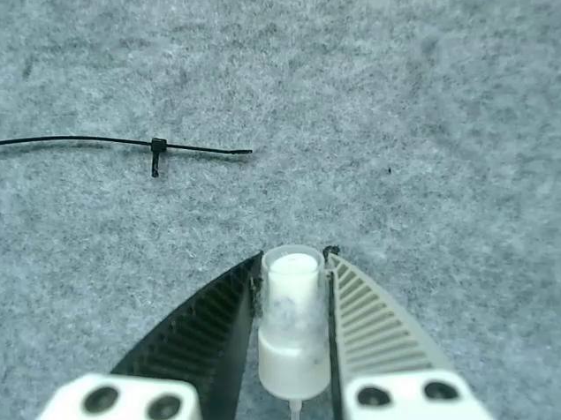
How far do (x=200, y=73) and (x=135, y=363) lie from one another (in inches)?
3.92

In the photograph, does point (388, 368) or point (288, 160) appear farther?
point (288, 160)

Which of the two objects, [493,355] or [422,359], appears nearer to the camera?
[422,359]

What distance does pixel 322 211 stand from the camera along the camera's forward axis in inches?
5.52

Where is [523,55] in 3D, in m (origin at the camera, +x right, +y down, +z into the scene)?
(0.076, -0.048, 0.124)

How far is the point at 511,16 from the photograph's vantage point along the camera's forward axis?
0.12 m

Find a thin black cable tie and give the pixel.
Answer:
(155,148)

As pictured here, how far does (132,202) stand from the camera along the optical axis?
15.3 cm

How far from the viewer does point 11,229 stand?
0.16 m

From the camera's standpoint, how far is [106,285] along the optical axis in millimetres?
159

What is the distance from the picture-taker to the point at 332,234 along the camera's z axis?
0.461 ft

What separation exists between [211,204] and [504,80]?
106mm

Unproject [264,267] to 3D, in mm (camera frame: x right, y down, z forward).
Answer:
(-5, 18, 123)

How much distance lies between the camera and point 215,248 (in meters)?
0.15

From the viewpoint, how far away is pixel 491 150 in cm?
12.9

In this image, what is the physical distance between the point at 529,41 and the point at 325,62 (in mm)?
63

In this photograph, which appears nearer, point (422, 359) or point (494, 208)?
point (422, 359)
